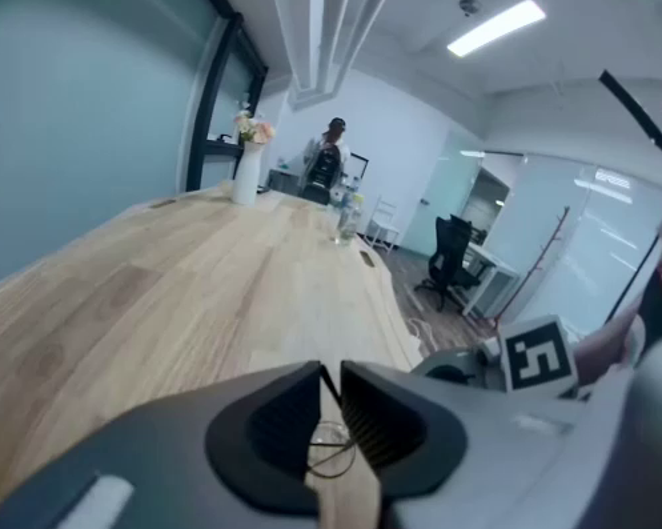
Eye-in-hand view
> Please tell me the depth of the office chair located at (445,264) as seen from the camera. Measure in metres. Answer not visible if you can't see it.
2.21 m.
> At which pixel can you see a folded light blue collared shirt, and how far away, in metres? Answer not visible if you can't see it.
not visible
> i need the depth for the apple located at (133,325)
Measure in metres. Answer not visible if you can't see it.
not visible
